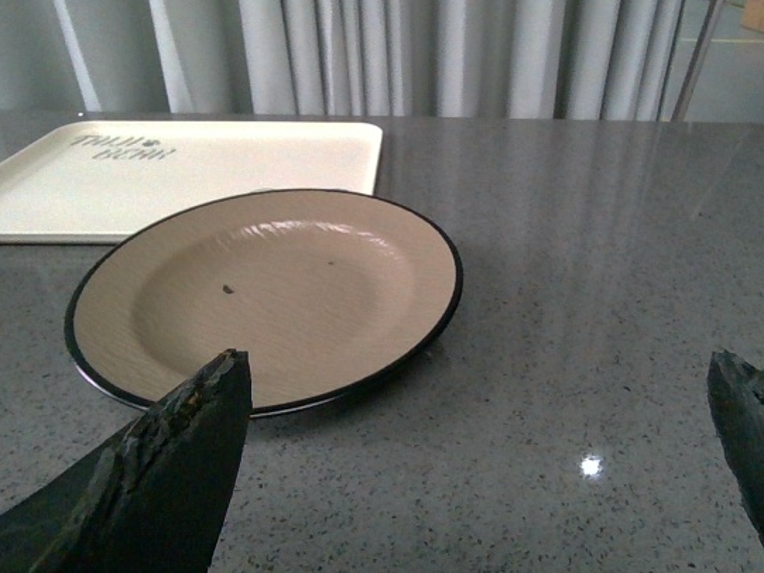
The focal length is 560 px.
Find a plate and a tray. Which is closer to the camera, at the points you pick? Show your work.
Plate: pixel (328, 284), depth ≈ 37.1 cm
Tray: pixel (96, 181), depth ≈ 55.0 cm
Comparison: 37.1 < 55.0
Closer: plate
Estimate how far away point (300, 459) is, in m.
0.276
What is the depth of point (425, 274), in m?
0.349
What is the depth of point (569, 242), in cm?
46.3
